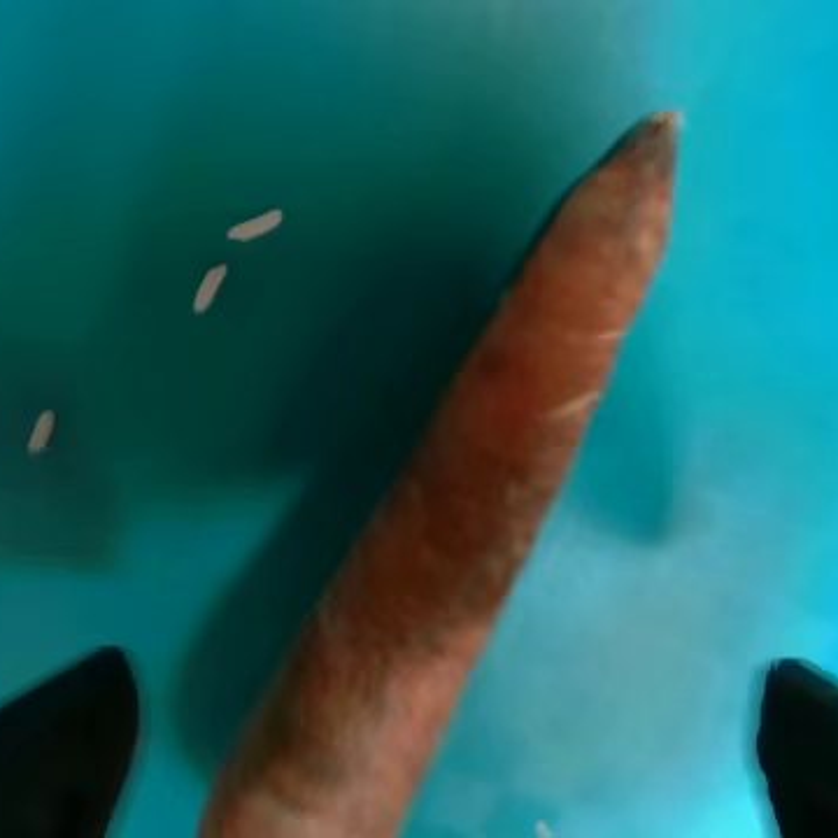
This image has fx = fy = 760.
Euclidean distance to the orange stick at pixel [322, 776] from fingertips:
0.019 m
